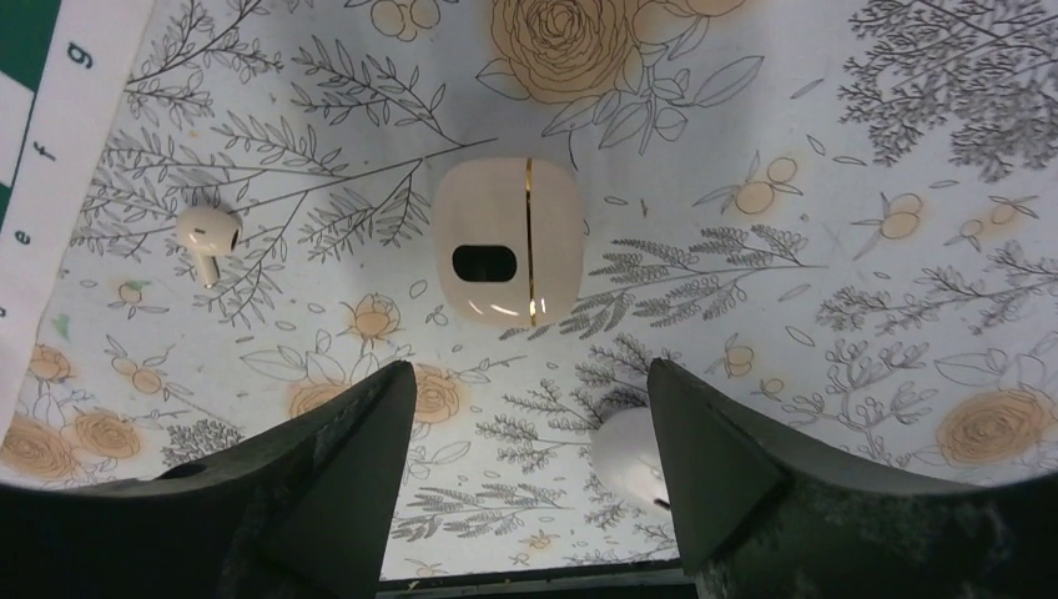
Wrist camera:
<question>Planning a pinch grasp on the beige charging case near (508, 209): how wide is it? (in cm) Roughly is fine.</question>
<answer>Around 4 centimeters</answer>
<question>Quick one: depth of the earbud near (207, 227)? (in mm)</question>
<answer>Around 170 millimeters</answer>
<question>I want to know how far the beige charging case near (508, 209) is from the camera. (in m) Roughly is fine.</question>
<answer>Around 0.15 meters</answer>
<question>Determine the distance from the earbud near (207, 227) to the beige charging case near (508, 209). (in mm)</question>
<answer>Around 99 millimeters</answer>
